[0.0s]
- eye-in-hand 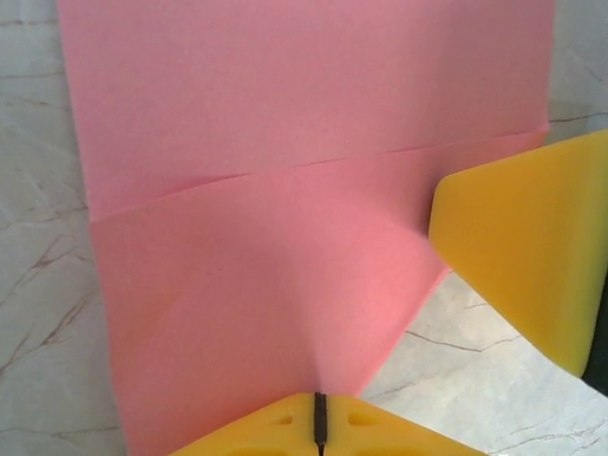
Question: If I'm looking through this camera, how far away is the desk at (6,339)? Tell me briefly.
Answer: It's roughly 6.9 cm from the lens.

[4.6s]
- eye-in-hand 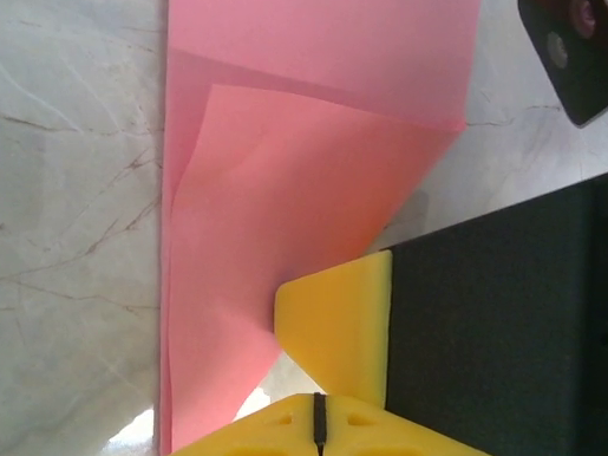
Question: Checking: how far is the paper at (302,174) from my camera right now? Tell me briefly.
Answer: I'd estimate 11.8 cm.

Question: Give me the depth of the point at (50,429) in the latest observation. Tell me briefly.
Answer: It's about 8.8 cm away.

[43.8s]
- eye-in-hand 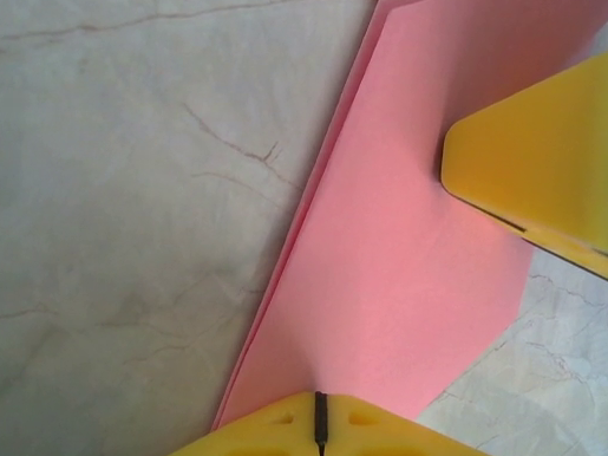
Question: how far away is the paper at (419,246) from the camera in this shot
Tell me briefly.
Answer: It's 10.9 cm away.

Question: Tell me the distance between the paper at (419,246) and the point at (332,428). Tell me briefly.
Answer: About 5.0 cm, straight-line.

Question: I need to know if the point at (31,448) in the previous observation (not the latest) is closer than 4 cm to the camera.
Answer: No.

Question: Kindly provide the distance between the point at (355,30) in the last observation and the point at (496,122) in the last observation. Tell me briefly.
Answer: I get 3.3 cm.

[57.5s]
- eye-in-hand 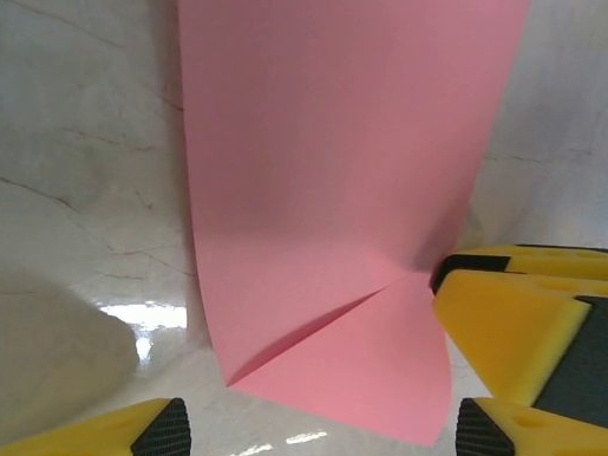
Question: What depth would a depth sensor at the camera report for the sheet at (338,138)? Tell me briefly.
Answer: About 11.0 cm from the camera.

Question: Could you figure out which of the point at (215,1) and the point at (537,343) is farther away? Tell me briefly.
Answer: My answer is the point at (537,343).

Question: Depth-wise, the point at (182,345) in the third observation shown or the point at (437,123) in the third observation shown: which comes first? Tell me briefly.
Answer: Should be the point at (182,345) in the third observation shown.

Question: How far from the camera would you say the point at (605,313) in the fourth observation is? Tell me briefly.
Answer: Around 10.3 cm.

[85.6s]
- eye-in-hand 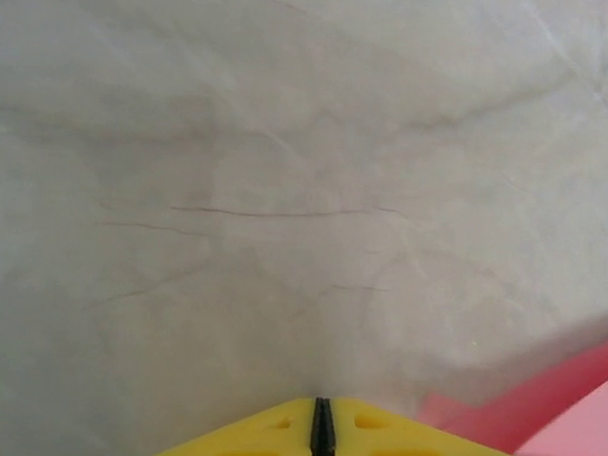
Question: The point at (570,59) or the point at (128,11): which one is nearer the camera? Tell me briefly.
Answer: The point at (128,11) is nearer.

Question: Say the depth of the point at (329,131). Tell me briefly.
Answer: It's about 8.4 cm away.

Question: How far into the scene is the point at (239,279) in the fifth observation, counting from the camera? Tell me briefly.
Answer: It's about 8.2 cm away.

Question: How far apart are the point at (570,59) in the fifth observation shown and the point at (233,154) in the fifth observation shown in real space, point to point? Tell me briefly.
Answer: My estimate is 7.8 cm.

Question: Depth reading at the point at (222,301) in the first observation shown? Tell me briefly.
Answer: The camera is 8.1 cm from the point at (222,301) in the first observation shown.

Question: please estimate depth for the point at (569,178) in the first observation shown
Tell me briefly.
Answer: About 6.3 cm from the camera.

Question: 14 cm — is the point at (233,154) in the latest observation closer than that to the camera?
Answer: Yes.

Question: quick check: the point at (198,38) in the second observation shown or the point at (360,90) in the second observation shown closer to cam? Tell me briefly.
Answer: The point at (198,38) in the second observation shown, it seems.

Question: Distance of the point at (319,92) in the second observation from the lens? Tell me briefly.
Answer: Somewhere near 11.8 cm.

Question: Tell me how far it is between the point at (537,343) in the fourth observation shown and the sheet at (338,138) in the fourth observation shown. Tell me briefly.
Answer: My estimate is 6.9 cm.

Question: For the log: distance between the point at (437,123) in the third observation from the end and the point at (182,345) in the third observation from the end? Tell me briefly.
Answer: Close to 7.2 cm.

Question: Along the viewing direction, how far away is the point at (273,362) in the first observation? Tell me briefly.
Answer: It's about 8.7 cm away.

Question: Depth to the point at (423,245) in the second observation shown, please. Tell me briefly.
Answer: Depth: 8.1 cm.

